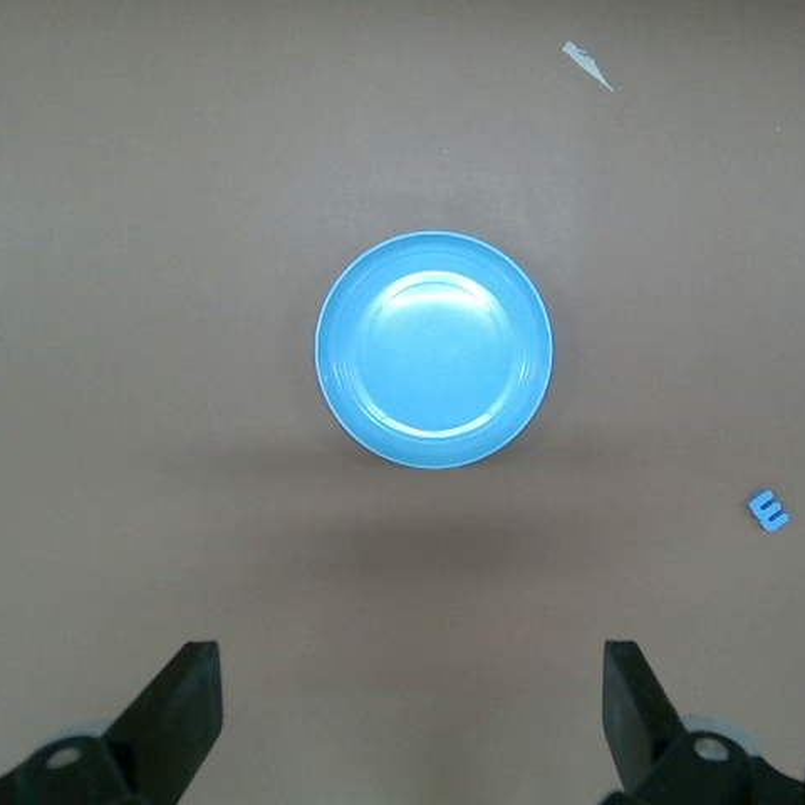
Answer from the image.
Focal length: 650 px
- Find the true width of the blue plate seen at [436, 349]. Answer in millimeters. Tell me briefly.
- In reality, the blue plate seen at [436, 349] is 199 mm wide.
